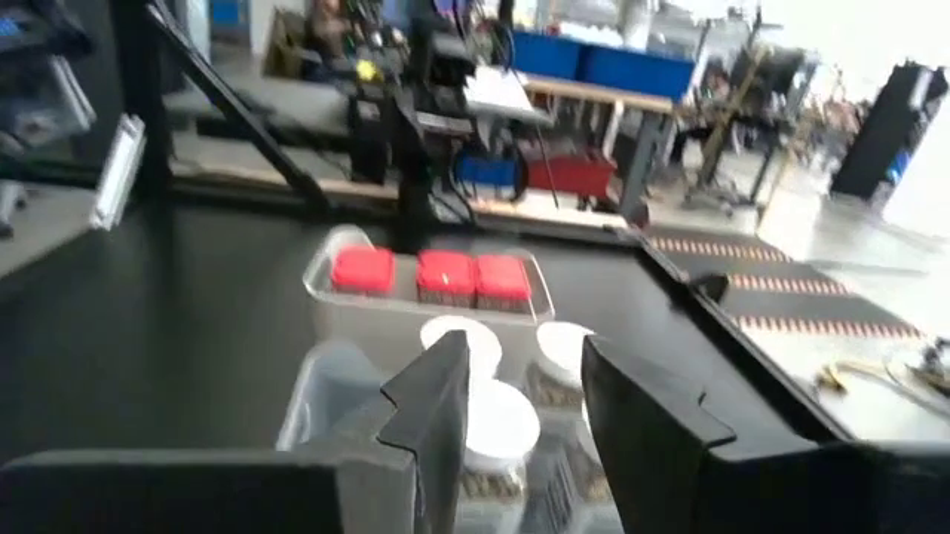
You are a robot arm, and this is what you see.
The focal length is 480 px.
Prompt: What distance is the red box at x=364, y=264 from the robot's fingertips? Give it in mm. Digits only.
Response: 314

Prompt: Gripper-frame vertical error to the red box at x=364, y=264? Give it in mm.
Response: 82 down

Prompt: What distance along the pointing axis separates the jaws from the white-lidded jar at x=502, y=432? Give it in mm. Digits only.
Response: 78

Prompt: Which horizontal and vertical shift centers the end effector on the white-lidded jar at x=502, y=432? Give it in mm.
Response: 1 left; 87 down

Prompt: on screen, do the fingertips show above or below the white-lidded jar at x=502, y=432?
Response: above

